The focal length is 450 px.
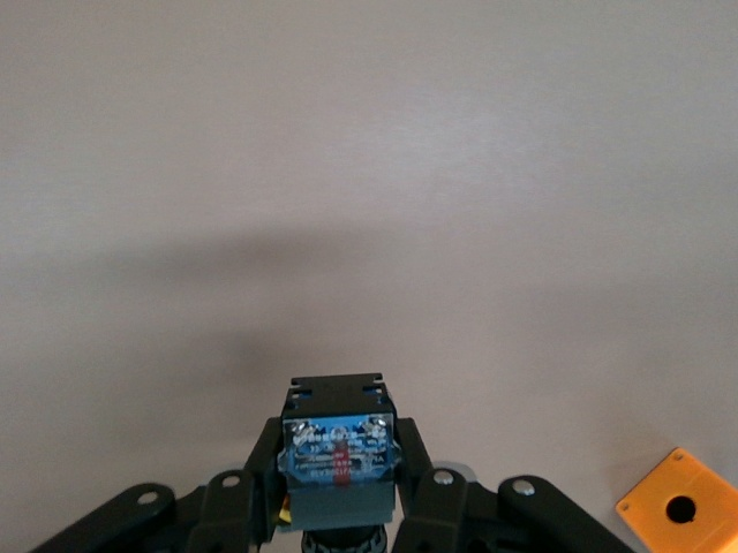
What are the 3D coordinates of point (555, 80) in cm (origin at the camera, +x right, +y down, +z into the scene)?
(12.4, -13.4, 30.0)

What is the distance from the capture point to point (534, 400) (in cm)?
33.9

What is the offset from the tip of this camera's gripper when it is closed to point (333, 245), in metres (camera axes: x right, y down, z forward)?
(-0.016, -0.082, 0.150)

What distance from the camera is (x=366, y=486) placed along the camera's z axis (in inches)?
5.44

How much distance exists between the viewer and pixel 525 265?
32.1 cm

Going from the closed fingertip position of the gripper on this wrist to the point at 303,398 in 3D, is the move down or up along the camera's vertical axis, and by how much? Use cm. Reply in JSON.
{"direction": "up", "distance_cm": 2.0}

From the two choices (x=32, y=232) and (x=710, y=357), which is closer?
(x=32, y=232)

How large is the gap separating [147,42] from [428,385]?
0.997 ft

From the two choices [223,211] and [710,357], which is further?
[710,357]

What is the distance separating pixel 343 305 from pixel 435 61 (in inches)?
6.99

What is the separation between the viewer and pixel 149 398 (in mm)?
329

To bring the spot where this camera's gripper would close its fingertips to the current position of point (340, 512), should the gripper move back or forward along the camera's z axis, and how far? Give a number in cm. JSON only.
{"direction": "back", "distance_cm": 2.6}

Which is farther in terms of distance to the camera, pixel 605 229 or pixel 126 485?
pixel 126 485

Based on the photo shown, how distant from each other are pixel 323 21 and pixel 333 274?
6.59 inches

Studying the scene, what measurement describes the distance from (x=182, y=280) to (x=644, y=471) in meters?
0.385

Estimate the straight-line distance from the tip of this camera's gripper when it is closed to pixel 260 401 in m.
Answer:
0.186

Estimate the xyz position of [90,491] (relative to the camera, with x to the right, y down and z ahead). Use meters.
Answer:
(-0.216, 0.164, 0.339)

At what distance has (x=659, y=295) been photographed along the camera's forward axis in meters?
0.328

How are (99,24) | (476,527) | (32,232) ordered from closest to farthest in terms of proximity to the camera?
(476,527)
(99,24)
(32,232)

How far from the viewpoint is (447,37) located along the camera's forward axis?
0.292 metres

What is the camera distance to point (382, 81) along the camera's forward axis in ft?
0.971

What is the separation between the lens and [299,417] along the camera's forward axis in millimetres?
134

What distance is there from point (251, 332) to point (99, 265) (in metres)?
0.115

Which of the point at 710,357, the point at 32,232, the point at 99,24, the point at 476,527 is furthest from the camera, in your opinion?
the point at 710,357

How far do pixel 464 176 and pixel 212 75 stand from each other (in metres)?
0.181

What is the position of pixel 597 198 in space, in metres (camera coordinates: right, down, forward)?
(0.161, -0.057, 0.315)

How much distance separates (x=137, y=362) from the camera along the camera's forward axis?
32.4 centimetres
